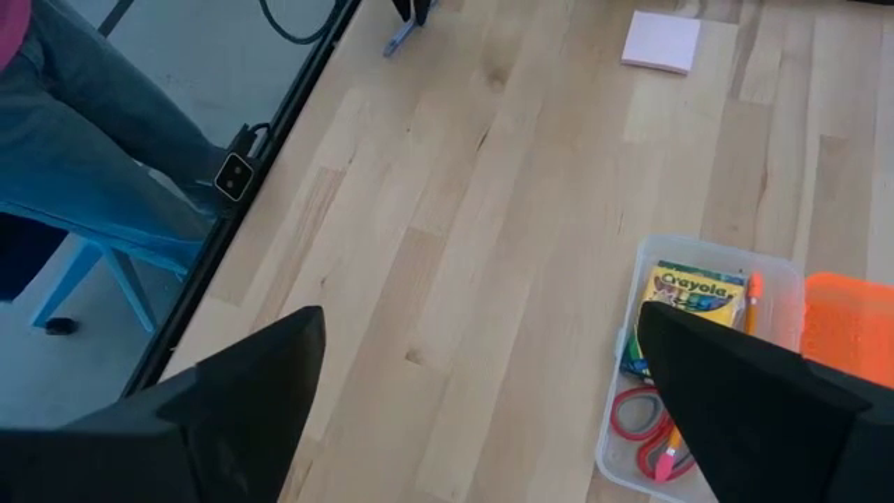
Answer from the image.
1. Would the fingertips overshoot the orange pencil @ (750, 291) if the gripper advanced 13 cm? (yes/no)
No
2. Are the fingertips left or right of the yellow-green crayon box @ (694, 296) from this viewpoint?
Left
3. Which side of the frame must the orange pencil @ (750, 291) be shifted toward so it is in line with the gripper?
Left
